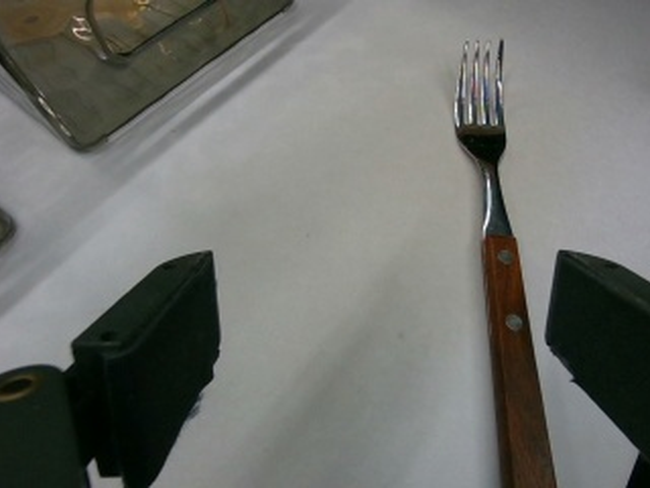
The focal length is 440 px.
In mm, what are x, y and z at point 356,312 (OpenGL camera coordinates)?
(12, -26, -171)

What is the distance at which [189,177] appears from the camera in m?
0.20

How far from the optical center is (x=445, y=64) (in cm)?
23.4

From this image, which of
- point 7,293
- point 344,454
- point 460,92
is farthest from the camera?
point 460,92

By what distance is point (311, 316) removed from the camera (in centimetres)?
17.0

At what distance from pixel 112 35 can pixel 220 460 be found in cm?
16.8

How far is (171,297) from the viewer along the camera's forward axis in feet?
0.26

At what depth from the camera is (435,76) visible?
22.9 centimetres

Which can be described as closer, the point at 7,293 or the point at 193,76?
the point at 7,293

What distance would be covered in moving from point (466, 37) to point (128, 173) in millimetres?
192

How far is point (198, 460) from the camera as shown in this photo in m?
0.15

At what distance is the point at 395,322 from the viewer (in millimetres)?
168

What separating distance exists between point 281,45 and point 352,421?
0.20 metres

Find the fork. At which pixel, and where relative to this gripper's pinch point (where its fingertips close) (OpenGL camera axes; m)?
(498, 245), offset (0.054, 0.007, -0.060)

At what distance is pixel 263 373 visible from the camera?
0.16 meters

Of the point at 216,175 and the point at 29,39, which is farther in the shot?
the point at 216,175

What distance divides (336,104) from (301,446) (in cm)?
15.6

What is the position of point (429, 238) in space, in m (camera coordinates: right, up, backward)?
(0.044, 0.002, -0.185)
